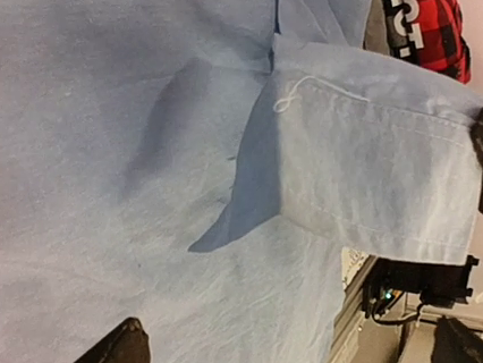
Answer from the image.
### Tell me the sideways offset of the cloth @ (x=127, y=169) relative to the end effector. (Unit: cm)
7cm to the left

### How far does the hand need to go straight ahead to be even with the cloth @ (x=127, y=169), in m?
0.08m

